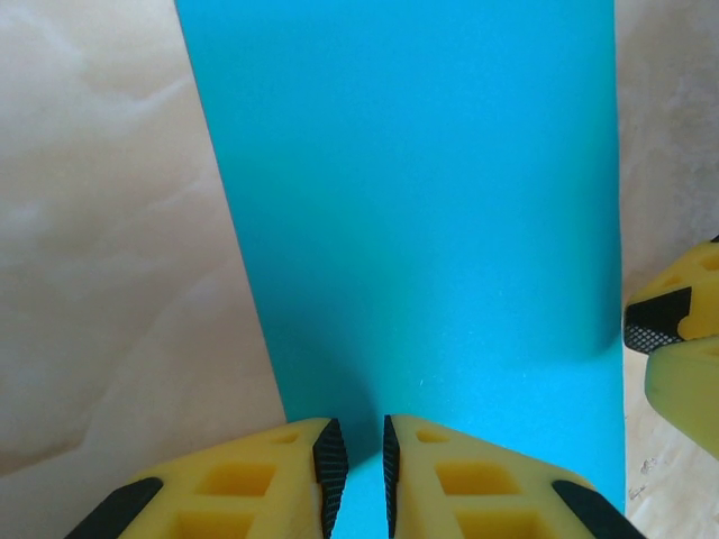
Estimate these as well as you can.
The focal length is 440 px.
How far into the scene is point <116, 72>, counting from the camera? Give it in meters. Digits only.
0.062

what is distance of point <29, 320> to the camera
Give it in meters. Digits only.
0.062

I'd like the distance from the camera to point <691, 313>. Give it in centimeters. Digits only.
11.7

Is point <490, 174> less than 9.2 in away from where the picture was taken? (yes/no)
Yes

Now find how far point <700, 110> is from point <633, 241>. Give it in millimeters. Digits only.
50

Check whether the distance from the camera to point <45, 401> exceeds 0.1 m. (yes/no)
No

